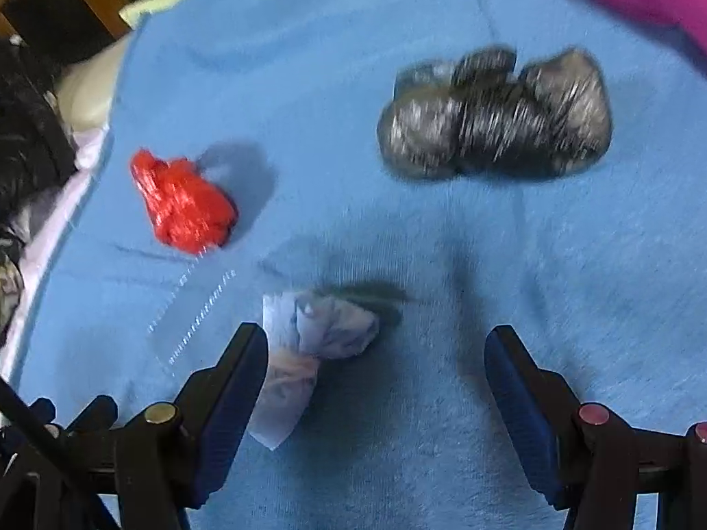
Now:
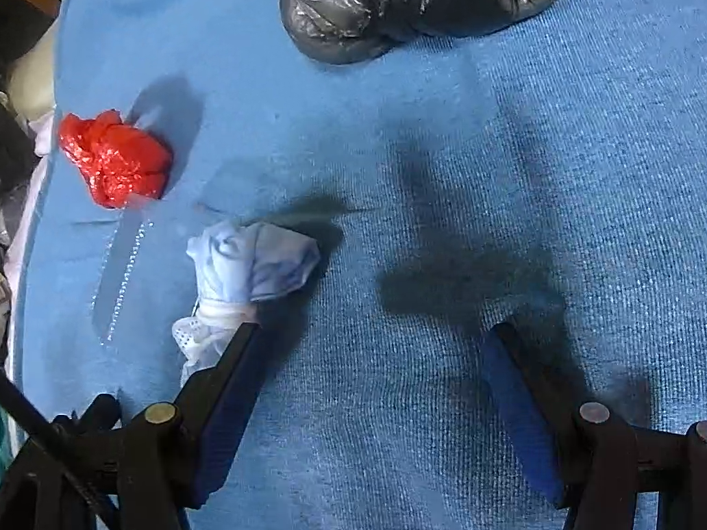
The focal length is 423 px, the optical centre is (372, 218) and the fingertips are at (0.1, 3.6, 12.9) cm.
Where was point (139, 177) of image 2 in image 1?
[207, 227]
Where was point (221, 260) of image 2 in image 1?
[304, 320]
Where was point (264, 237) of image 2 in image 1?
[338, 308]
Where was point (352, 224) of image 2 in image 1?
[410, 311]
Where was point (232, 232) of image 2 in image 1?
[312, 299]
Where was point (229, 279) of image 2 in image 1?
[306, 336]
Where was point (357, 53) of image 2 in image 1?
[434, 175]
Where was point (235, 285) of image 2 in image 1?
[310, 342]
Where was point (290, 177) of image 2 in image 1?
[358, 263]
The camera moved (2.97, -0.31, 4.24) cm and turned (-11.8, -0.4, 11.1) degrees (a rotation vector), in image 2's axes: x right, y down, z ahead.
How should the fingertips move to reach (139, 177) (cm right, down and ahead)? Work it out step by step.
In image 1: (207, 227)
Lens distortion: too large to triangulate
Depth ≈ 23.2 cm
Right of the camera ≈ -14.4 cm
Down from the camera ≈ -2.6 cm
Offset = (right, down, depth) - fingertips = (-14.4, -2.6, 23.2) - (0.1, 3.6, 12.9) = (-14.5, -6.2, 10.3) cm
If I closed now, would that point be between the fingertips? no
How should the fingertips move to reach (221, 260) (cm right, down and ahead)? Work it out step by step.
In image 1: (304, 320)
Lens distortion: small
With the camera's turn undone = (304, 320) rotated by (11.8, 0.4, -11.1) degrees = (321, 242)
Shift in x = 321 - 221 = 100 px
Pixels from centre = 321 - 372 = -51 px
Depth = (focal length × move right - pixels from centre × move ahead) / shift = (423 × 2.97 - (-51) × 4.24) / 100 = (1256.31 - (-216.24)) / 100 = 1472.55 / 100 = 14.7 cm
Right of the camera ≈ -5.5 cm
Down from the camera ≈ 1.5 cm
Offset = (right, down, depth) - fingertips = (-5.5, 1.5, 14.7) - (0.1, 3.6, 12.9) = (-5.6, -2.1, 1.8) cm
If I closed now, would that point be between the fingertips? no
